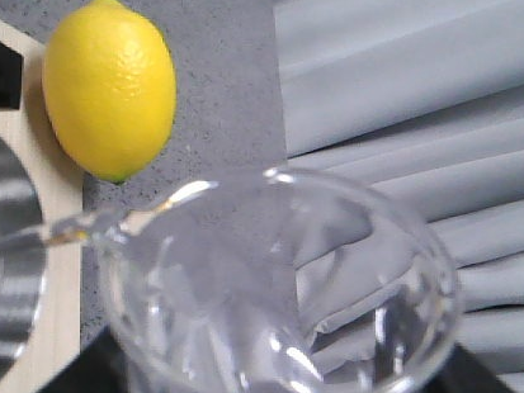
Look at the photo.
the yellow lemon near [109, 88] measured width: 6.5 cm
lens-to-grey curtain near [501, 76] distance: 59.0 cm
